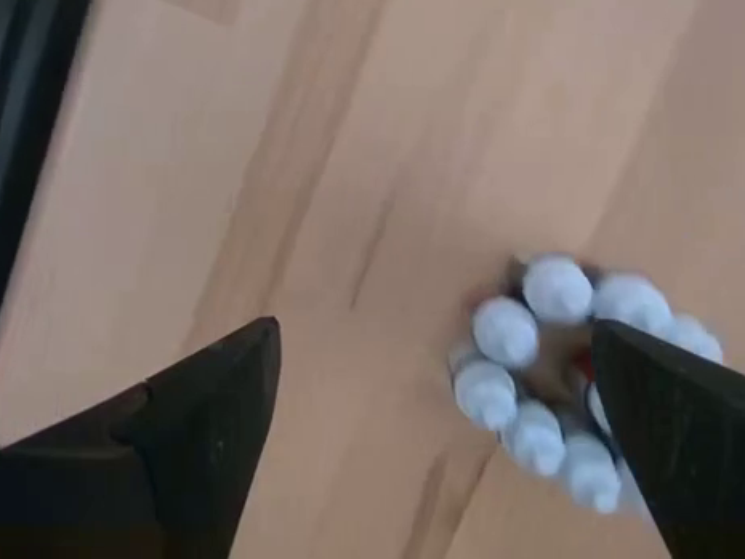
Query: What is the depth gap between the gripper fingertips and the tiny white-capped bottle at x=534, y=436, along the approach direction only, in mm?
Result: 32 mm.
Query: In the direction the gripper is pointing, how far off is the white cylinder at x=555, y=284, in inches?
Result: 1.6 in.
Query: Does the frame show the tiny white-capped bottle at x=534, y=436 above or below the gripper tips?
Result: Below.
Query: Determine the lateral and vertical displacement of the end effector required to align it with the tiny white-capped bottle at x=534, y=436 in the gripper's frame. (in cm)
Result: 3.3 cm right, 4.4 cm down.
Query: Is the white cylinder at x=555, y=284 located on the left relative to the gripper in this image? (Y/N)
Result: N.
